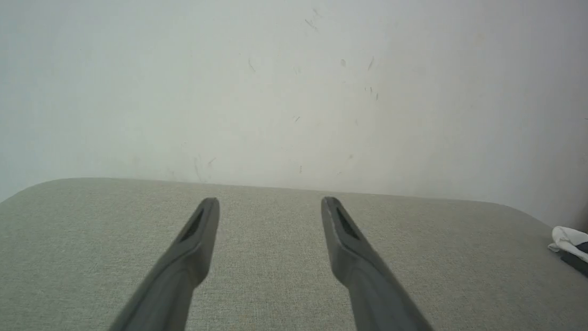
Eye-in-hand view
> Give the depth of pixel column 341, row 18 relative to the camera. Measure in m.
Its depth is about 0.548 m.
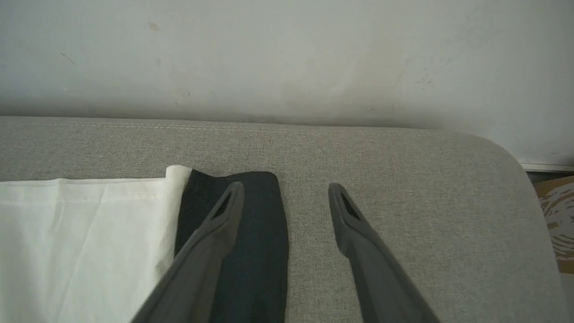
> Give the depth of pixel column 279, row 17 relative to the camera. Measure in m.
Its depth is about 0.186 m.
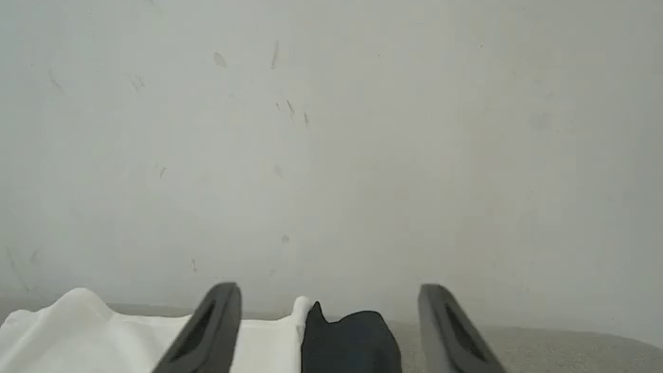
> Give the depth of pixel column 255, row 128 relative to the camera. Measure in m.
Its depth is about 0.552 m.
